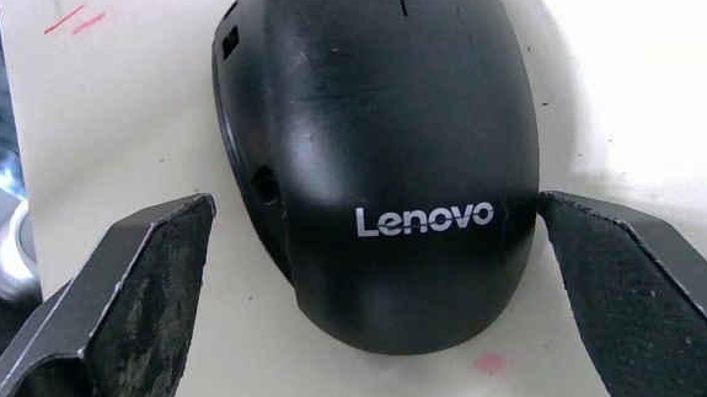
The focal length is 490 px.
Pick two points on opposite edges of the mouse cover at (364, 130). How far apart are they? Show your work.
True span: about 7.1 cm
Edges: (232, 166), (529, 87)
Apparent span = sqrt((529 - 232)^2 + (166 - 87)^2) = 307 px
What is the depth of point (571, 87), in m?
0.123
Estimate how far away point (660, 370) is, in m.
0.065
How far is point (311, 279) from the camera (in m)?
0.099
